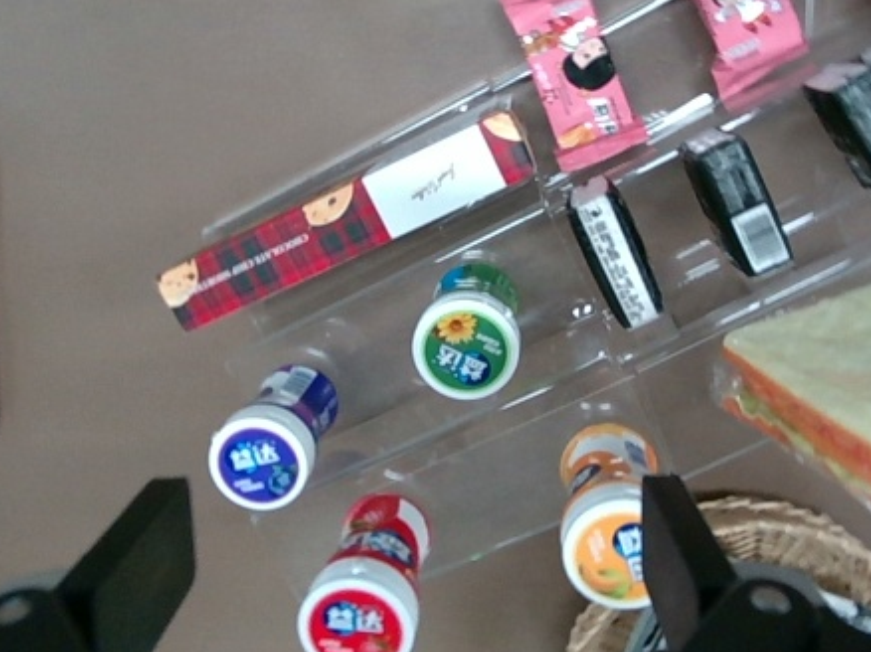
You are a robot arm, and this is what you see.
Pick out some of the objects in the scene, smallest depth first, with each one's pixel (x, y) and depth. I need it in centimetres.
1. small black box: [726, 181]; 39.1 cm
2. small black box: [603, 227]; 40.1 cm
3. red plaid cookie box: [440, 179]; 43.4 cm

